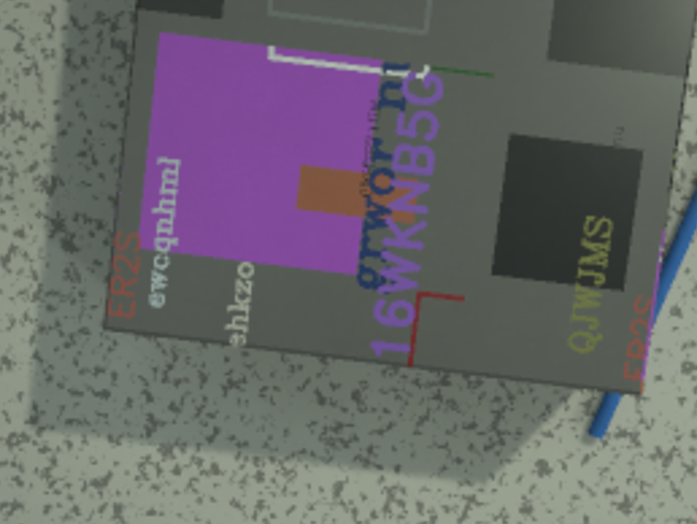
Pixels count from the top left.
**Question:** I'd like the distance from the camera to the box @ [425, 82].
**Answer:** Looks like 0.16 m.

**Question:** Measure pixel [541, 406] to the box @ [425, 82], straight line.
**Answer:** approx 0.08 m

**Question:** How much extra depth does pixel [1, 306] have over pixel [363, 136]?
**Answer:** 0.04 m behind.

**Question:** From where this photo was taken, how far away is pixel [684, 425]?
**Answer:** Somewhere near 0.20 m.

